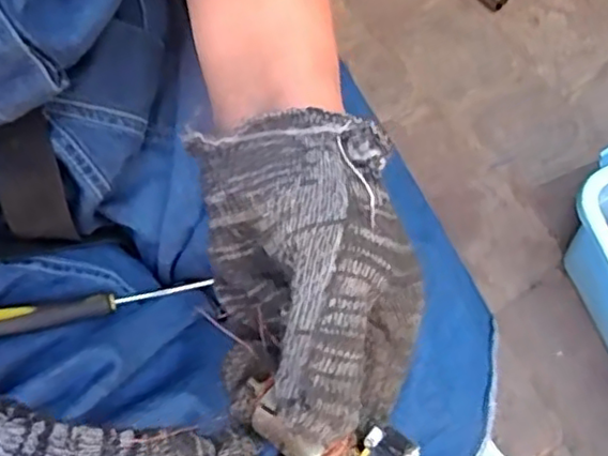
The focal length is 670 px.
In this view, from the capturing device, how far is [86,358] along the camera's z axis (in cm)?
38.0

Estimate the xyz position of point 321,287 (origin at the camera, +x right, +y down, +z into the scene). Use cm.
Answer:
(0.6, 1.9, 22.0)

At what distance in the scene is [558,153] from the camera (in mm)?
739

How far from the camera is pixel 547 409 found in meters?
0.652

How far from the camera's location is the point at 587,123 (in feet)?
2.441

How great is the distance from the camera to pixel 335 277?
8.65 inches

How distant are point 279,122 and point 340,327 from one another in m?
0.075

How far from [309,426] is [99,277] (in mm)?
243

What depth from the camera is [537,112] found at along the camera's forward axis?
0.763 m

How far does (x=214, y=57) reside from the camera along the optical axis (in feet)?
0.937

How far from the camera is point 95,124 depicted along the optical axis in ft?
1.214

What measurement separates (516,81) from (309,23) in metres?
0.570

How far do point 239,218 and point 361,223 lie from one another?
0.052 m

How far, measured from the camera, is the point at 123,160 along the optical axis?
385 millimetres

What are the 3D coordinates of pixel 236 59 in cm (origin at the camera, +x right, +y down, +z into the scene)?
(-2.7, -7.0, 27.5)

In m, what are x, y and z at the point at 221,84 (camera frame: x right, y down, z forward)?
(-0.034, -0.061, 0.280)
